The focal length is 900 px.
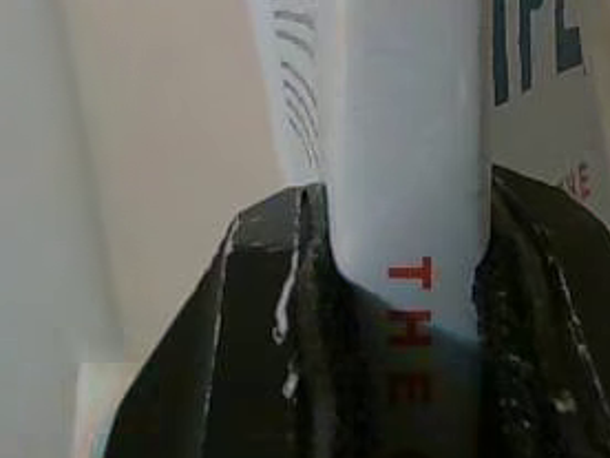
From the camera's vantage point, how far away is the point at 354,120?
70mm

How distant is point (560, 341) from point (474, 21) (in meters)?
0.025

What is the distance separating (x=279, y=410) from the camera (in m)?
0.063

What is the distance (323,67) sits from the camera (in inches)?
2.81

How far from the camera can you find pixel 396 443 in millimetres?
76

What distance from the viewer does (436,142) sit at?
69 mm

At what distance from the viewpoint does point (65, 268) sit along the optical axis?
2.758ft

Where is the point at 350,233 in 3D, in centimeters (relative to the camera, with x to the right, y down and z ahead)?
(0.4, 0.0, 7.2)

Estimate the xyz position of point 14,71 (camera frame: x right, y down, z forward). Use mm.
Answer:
(-257, -138, 784)

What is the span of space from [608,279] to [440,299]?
0.014m

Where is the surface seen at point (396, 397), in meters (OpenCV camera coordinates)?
(0.007, 0.013, 0.075)

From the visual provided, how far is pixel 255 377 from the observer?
66mm

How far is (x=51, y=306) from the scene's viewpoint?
2.764ft

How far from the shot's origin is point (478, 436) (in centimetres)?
7.5
